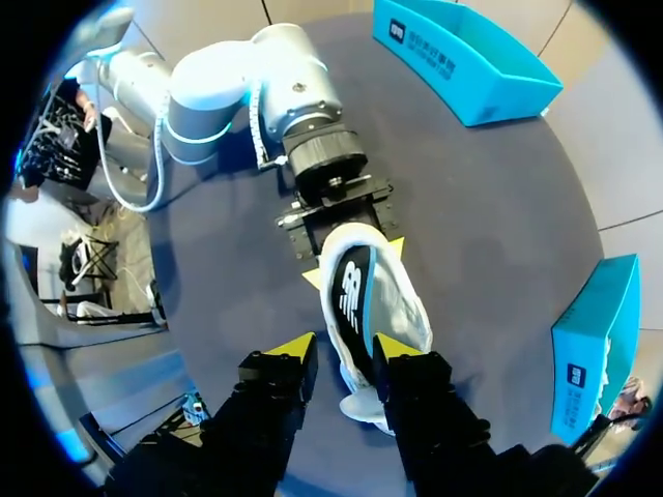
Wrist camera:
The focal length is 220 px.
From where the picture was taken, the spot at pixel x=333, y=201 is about 0.22 m away.
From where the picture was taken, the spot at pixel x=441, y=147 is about 0.30 m away.
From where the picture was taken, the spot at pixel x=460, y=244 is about 0.28 m away.
